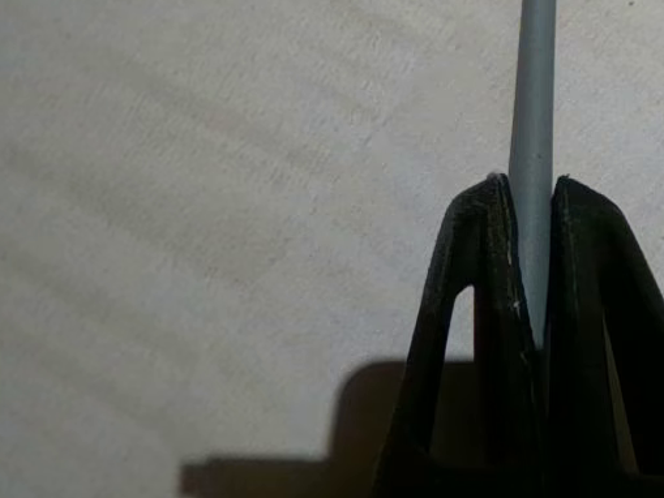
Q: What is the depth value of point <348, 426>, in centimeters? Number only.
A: 12.4
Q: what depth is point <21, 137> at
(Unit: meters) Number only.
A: 0.133
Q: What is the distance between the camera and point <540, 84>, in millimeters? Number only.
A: 126
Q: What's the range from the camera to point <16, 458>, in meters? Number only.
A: 0.127
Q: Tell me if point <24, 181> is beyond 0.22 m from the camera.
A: No
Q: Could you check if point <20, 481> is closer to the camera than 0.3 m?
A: Yes
